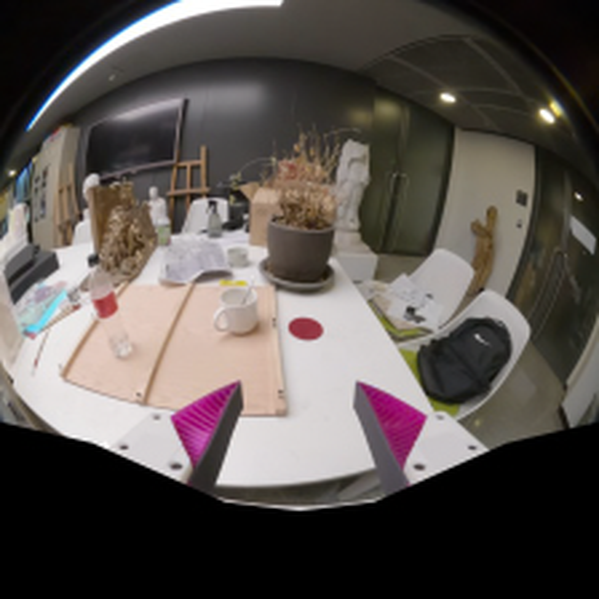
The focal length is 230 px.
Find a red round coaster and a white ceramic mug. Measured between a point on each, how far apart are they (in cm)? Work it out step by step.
Red round coaster: at (306, 330), depth ≈ 59.5 cm
White ceramic mug: at (239, 319), depth ≈ 51.4 cm
Difference across the image ≈ 15.6 cm
Depth difference = 59.5 - 51.4 = 8.1 cm
Total distance = √(difference across the image² + depth difference²) = √(15.6² + 8.1²) = 17.6 cm
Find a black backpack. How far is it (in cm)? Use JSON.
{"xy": [461, 367], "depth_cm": 73.3}
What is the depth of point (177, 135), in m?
1.813
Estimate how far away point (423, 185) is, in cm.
301.0
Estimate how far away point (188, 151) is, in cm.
202.7
